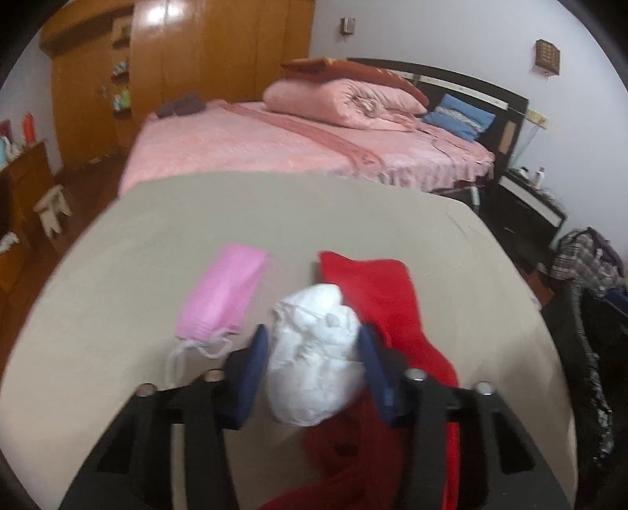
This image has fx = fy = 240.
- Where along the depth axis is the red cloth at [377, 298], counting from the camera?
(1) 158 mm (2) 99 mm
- (1)
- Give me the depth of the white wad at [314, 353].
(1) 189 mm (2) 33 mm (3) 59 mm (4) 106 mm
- (4)
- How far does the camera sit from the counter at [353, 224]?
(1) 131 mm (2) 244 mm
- (2)
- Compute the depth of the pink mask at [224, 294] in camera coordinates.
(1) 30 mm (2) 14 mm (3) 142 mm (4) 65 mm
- (3)
